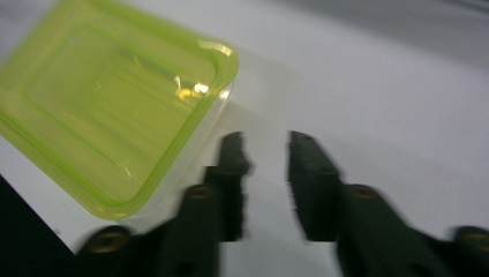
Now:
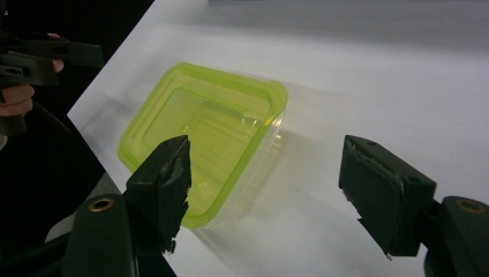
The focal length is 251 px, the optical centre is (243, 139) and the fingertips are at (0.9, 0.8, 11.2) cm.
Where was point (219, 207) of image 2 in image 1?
[152, 191]
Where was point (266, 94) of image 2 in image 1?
[212, 57]
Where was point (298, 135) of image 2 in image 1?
[243, 109]
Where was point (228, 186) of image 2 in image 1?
[163, 166]
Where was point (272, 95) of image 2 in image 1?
[219, 60]
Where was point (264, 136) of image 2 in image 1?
[209, 109]
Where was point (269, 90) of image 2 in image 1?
[215, 54]
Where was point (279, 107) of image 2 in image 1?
[228, 77]
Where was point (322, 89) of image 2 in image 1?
[271, 60]
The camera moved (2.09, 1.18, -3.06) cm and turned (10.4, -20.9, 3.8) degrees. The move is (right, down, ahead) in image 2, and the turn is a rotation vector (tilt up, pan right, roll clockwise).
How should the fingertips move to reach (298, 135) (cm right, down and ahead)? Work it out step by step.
In image 1: (243, 109)
Lens distortion: small
Corrected for the turn = (243, 109) rotated by (-10.4, 20.9, -3.8) degrees = (338, 152)
Disparity in x = 338 - 298 = 40 px
Pixels from centre = 338 - 243 = 95 px
Depth = (focal length * move right - pixels from centre * move ahead) / disparity = (251 * 2.09 - 95 * (-3.06)) / 40 = (524.59 - (-290.7)) / 40 = 815.29 / 40 = 20.4 cm
Right of the camera = (x - centre x) * depth / focal length = (298 - 243) * 20.4 / 251 = 4.5 cm
Down from the camera = (y - centre y) * depth / focal length = (135 - 139) * 20.4 / 251 = -0.3 cm
From the fingertips = (right, down, depth) - fingertips = (4.5, -0.3, 20.4) - (0.9, 0.8, 11.2) = (3.6, -1.1, 9.2) cm
Between the fingers? no
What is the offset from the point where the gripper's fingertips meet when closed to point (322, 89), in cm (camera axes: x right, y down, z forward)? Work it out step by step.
In image 1: (271, 60)
Lens distortion: small
Corrected for the turn = (271, 60) rotated by (-10.4, 20.9, -3.8) degrees = (365, 97)
Disparity in x = 365 - 322 = 43 px
Pixels from centre = 365 - 243 = 122 px
Depth = (focal length * move right - pixels from centre * move ahead) / disparity = (251 * 2.09 - 122 * (-3.06)) / 43 = (524.59 - (-373.32)) / 43 = 897.91 / 43 = 20.9 cm
Right of the camera = (x - centre x) * depth / focal length = (322 - 243) * 20.9 / 251 = 6.6 cm
Down from the camera = (y - centre y) * depth / focal length = (89 - 139) * 20.9 / 251 = -4.2 cm
From the fingertips = (right, down, depth) - fingertips = (6.6, -4.2, 20.9) - (0.9, 0.8, 11.2) = (5.7, -5.0, 9.7) cm
Between the fingers? no
